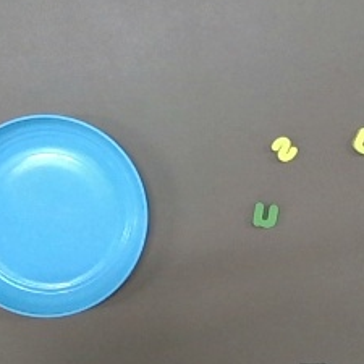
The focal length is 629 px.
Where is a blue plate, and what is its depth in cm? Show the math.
Position in the image: (44, 215)
Edge pixels: (45, 115), (45, 318)
Size in pixels = 318 - 115 = 203 px
Physical size ~ 19.9 cm
Depth = focal length * physical size / size in pixels = 629 * 19.9 / 203 = 61.7 cm
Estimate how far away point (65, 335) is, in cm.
63.8
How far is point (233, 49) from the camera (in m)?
0.628
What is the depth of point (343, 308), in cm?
64.0
